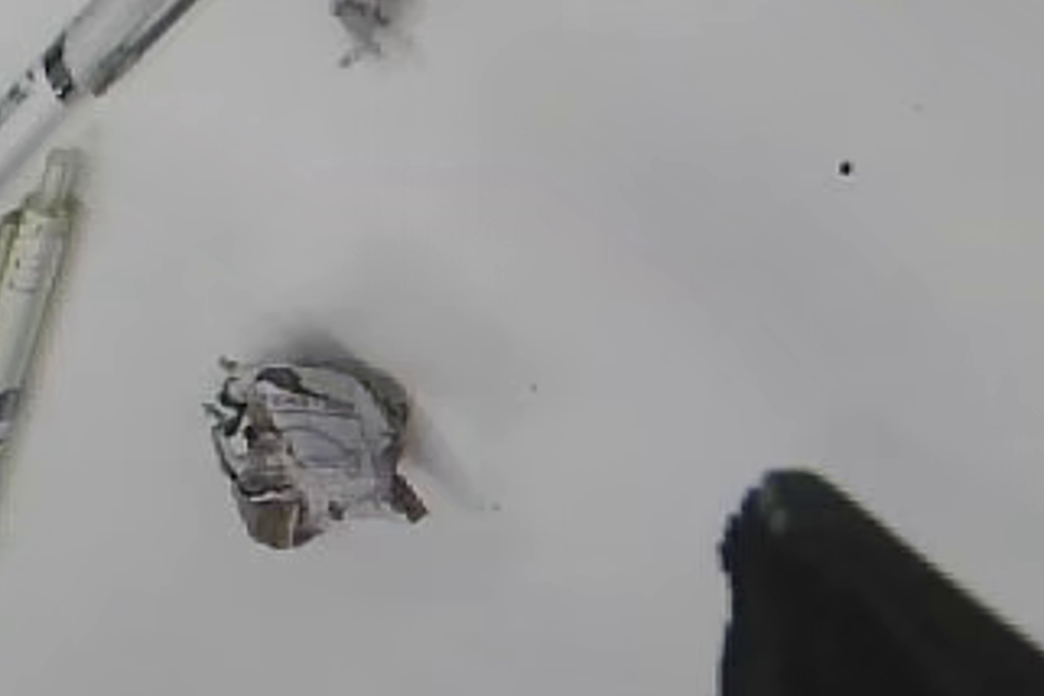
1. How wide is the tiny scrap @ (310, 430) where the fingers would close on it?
0.038 metres
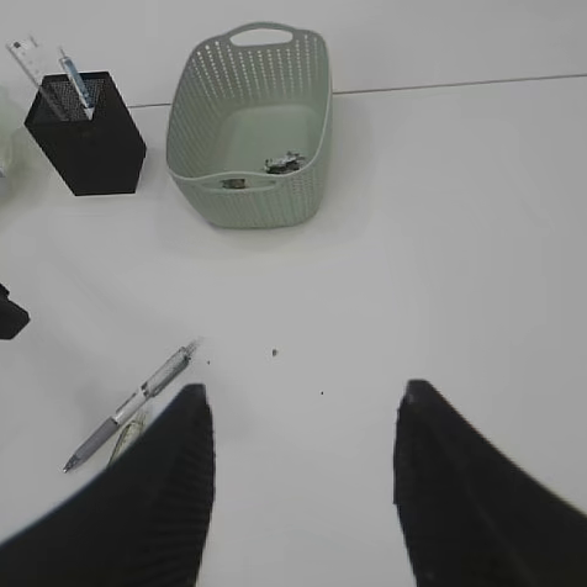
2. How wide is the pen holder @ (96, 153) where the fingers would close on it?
0.094 metres
